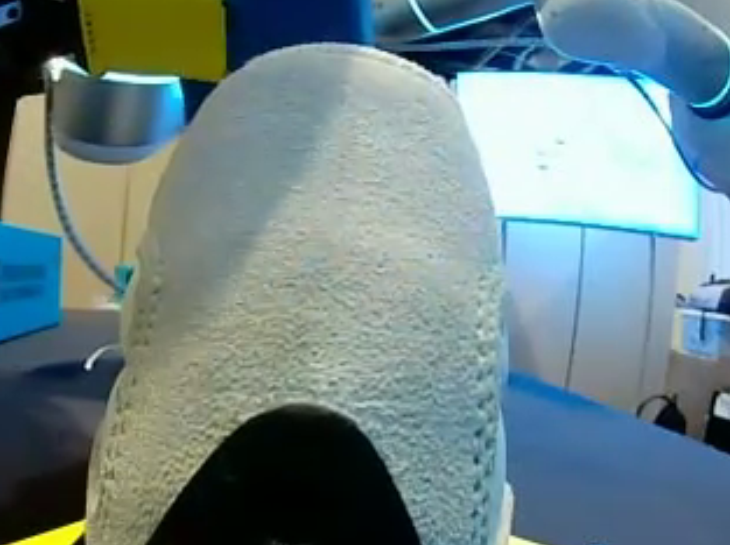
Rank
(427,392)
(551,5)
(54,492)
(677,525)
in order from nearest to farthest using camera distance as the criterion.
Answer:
(427,392) < (54,492) < (677,525) < (551,5)

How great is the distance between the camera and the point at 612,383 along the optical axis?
2449mm

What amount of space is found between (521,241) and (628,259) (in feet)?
2.26

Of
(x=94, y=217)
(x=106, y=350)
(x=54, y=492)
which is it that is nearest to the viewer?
(x=54, y=492)

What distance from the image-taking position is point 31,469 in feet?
0.56

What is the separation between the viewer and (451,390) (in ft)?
0.20

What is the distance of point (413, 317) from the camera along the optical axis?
64 millimetres

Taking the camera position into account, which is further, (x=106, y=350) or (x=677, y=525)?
(x=106, y=350)

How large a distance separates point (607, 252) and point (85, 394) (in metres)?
2.63

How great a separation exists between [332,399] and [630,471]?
281 millimetres

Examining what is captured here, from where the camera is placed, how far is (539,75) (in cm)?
191.1

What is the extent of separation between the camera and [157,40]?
9.8 centimetres

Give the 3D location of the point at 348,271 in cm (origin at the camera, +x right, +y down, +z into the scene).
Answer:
(-0.2, 0.0, 6.5)

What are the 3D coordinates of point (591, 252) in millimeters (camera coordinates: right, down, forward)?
(1204, -136, 2428)

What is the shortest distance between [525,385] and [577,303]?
2112mm

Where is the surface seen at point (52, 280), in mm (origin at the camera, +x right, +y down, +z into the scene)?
(-451, 0, 615)

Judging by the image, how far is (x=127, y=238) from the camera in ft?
7.59

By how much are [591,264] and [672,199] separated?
2.570 feet

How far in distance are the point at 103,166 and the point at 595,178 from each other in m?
2.34

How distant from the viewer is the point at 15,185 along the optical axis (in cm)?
223.7

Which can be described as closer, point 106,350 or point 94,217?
point 106,350

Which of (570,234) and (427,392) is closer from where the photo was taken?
(427,392)

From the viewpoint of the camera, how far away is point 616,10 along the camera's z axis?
0.41 m
